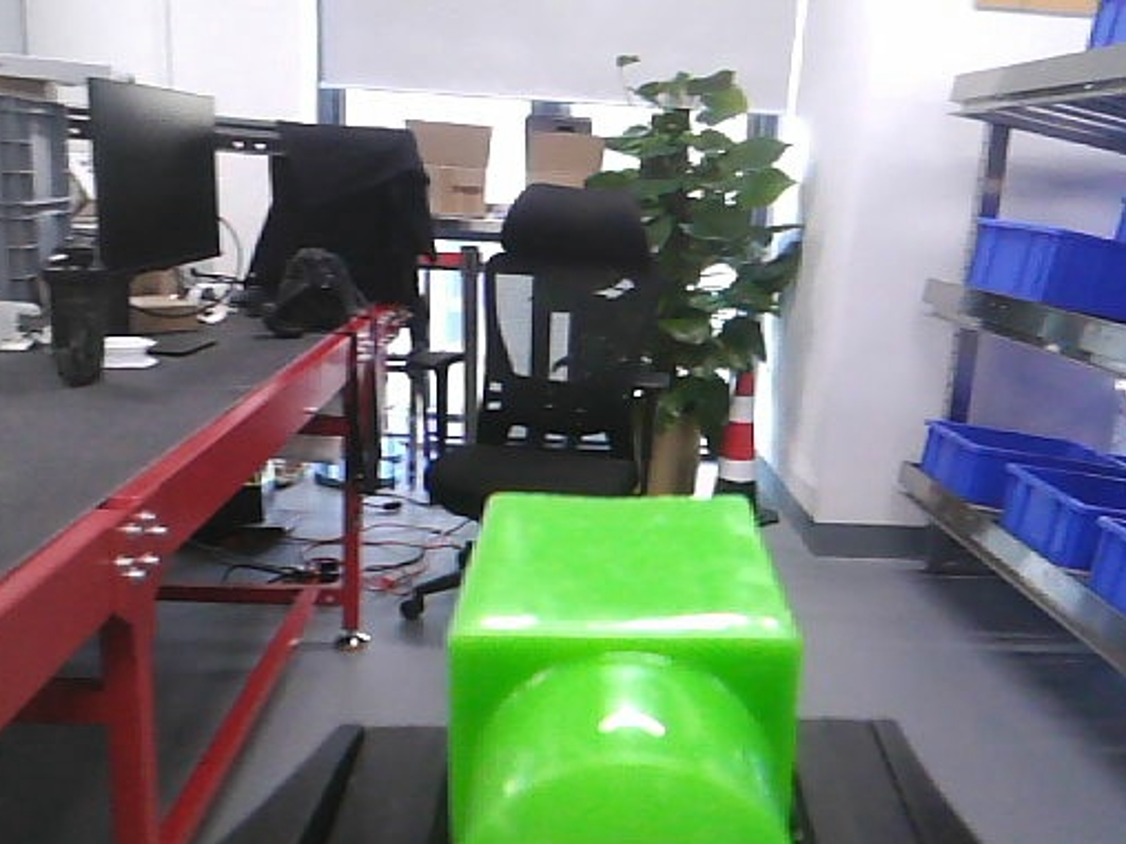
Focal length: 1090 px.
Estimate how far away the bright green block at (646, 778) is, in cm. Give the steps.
Actual size ≈ 2.8 cm
Endpoints: (452, 780), (795, 777)
Size in the image = √((795 - 452)² + (780 - 777)²) = 343 px
Distance = focal length × actual size / size in the image = 1090 × 2.8 / 343 = 8.9 cm
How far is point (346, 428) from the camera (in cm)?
237.8
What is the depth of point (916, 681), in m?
2.500
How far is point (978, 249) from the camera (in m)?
2.601
